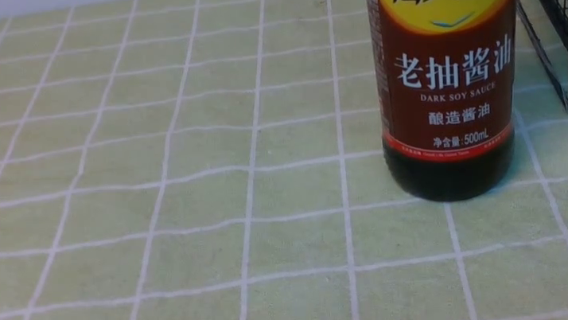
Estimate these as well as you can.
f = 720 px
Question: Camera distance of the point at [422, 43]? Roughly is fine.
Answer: around 11 inches

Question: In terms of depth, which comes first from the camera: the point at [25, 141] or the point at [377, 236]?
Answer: the point at [377, 236]

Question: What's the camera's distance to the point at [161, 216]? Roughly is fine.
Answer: around 14 inches

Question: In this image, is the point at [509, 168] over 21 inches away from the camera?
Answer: no

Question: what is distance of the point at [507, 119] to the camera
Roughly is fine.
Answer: around 12 inches

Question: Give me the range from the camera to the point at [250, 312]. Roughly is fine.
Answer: around 12 inches

